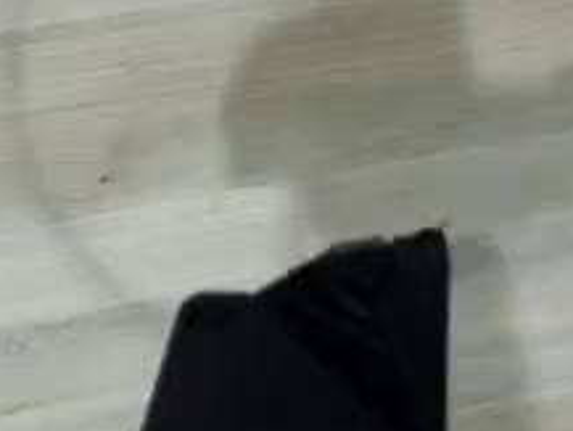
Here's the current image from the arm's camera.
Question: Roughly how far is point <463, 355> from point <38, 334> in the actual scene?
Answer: I'd say 213 mm.

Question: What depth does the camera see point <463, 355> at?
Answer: About 503 mm.

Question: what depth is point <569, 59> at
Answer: 468 mm.

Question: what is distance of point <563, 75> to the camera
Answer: It's about 470 mm away.

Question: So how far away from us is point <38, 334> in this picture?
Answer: 501 mm or so.

